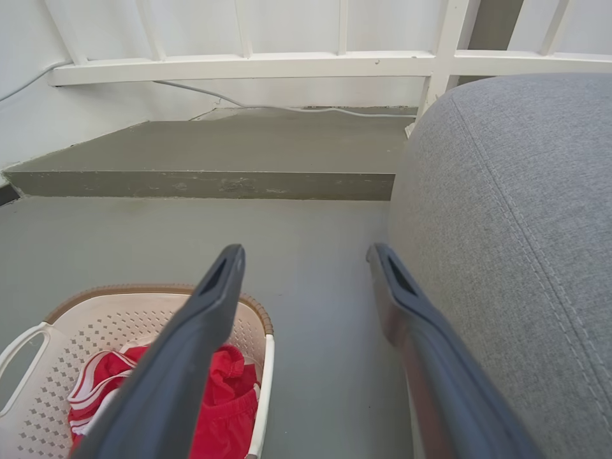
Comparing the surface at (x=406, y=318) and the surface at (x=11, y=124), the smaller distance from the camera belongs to the surface at (x=406, y=318).
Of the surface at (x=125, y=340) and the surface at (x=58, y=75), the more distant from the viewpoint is the surface at (x=58, y=75).
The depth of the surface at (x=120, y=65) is 65.2 cm.
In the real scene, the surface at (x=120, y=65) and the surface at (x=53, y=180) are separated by 32.3 cm, point to point.
